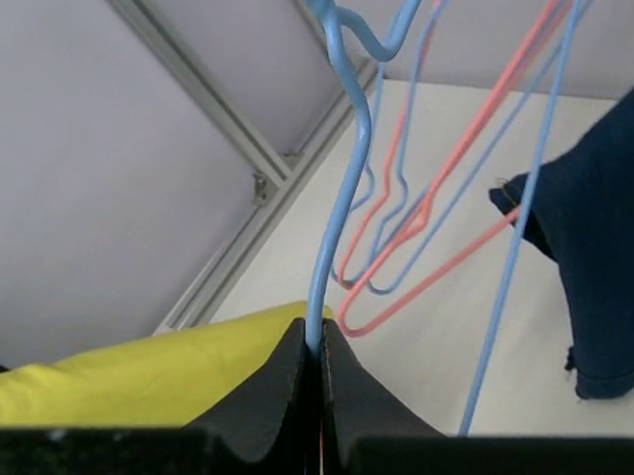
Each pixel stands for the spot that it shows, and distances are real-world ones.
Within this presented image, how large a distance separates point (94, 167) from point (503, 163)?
58.8 centimetres

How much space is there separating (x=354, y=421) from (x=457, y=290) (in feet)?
2.10

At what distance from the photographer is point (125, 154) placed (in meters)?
0.84

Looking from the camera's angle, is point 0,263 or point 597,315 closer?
point 597,315

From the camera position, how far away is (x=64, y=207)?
2.628 ft

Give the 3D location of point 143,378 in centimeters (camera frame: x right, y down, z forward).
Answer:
(-12.0, 9.8, 38.1)

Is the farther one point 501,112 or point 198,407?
point 501,112

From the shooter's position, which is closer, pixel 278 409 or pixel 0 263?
pixel 278 409

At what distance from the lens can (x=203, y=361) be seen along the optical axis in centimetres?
39.0

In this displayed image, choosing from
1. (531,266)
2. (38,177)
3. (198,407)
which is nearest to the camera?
(198,407)

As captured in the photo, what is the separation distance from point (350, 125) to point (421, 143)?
0.566ft

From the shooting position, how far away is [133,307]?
0.93 metres

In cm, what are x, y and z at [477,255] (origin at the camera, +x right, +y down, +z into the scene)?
(20.6, 2.3, 70.7)

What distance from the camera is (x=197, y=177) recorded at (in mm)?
940

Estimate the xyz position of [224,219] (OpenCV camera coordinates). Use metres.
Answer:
(-0.167, -0.031, 1.005)

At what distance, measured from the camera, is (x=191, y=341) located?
39.7 centimetres

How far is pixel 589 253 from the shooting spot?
0.36 metres

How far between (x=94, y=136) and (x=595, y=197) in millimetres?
686

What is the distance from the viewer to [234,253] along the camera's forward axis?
915mm

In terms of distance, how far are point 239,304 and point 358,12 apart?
525 millimetres

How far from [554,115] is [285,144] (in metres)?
0.48

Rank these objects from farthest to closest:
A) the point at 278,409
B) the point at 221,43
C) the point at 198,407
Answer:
the point at 221,43 → the point at 198,407 → the point at 278,409

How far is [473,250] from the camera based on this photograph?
699mm
